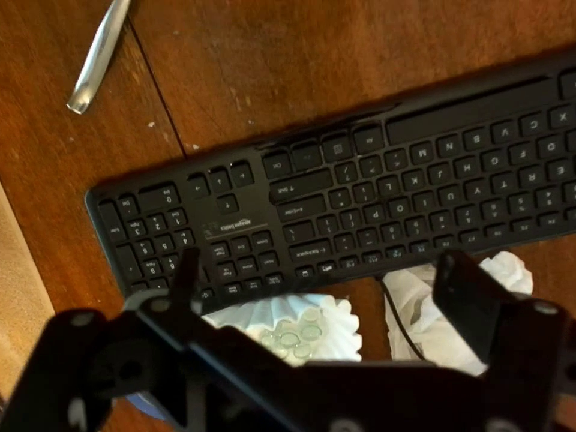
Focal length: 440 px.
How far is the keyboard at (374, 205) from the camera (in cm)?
36.3
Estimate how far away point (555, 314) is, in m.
0.113
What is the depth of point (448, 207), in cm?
34.3
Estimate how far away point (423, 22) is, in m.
0.312
